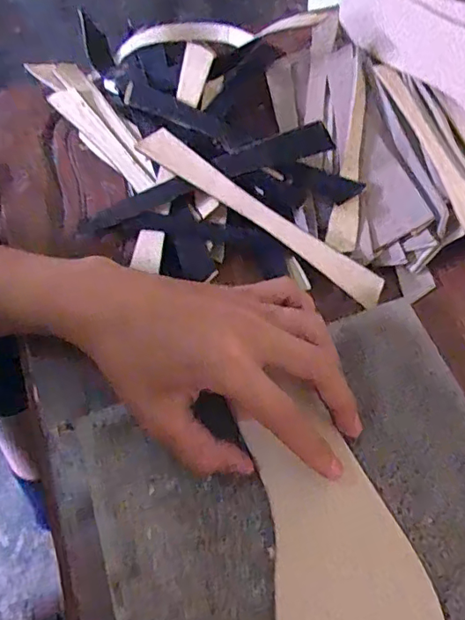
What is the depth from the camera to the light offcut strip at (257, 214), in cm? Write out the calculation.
Edge pixels: (147, 135), (379, 297)
Physical size across the view: about 18.7 cm
Size in pixels = sqrt((379 - 147)^2 + (297 - 135)^2) = 283 px
Focal length: about 530 px
Depth = focal length * physical size / size in pixels = 530 * 18.7 / 283 = 35.0 cm
